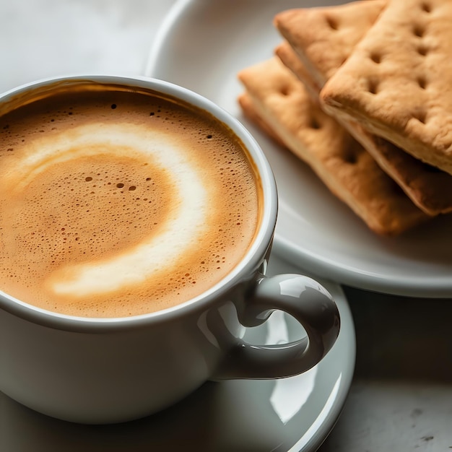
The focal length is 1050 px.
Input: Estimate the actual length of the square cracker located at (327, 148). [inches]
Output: ~2.9in.
